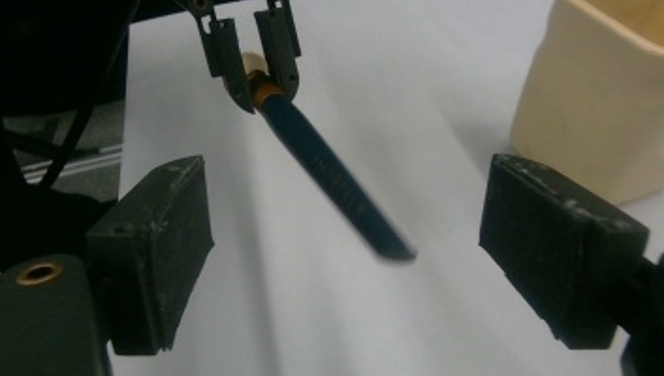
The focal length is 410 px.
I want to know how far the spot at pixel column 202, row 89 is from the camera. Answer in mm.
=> Maybe 368 millimeters.
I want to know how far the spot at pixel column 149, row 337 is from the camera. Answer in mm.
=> Maybe 71 millimeters.
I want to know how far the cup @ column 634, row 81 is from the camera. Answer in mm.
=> Maybe 187 millimeters.
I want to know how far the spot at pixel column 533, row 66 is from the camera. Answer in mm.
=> Maybe 246 millimeters.
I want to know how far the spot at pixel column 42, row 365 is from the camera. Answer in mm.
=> Maybe 49 millimeters.
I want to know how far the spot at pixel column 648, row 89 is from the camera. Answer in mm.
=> Maybe 185 millimeters.
